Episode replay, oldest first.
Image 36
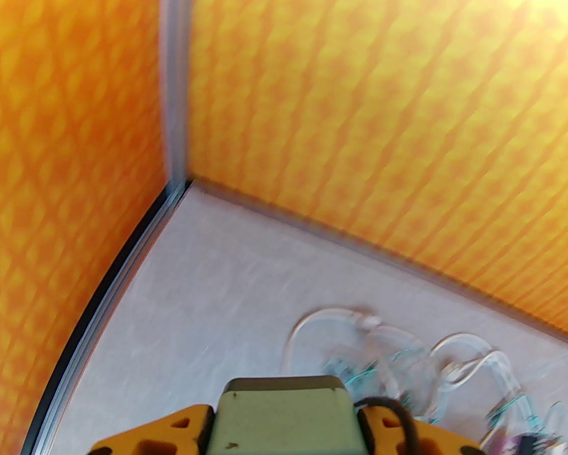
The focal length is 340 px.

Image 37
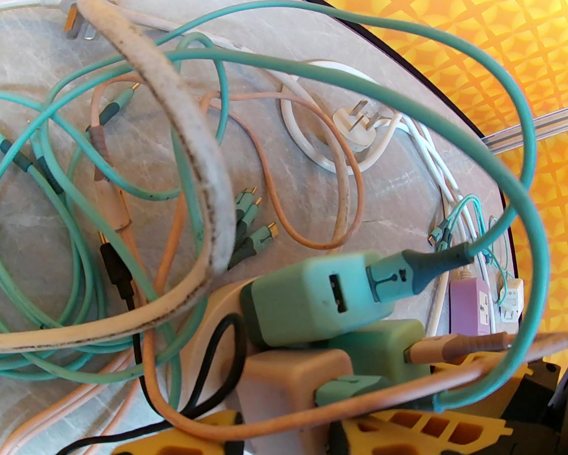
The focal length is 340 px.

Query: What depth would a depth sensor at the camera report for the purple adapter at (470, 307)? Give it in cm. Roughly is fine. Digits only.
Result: 29
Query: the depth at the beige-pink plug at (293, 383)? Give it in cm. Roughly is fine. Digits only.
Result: 9
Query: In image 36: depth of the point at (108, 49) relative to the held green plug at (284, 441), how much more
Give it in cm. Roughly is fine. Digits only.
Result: 25
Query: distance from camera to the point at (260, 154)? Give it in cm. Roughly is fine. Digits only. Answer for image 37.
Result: 20
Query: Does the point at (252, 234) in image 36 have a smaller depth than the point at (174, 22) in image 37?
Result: no
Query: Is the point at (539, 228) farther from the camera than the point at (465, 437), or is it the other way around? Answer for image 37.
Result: point at (465, 437)
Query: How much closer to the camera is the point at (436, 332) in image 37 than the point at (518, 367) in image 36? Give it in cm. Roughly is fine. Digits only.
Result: 28
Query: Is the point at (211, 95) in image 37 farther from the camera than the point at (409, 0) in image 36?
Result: no
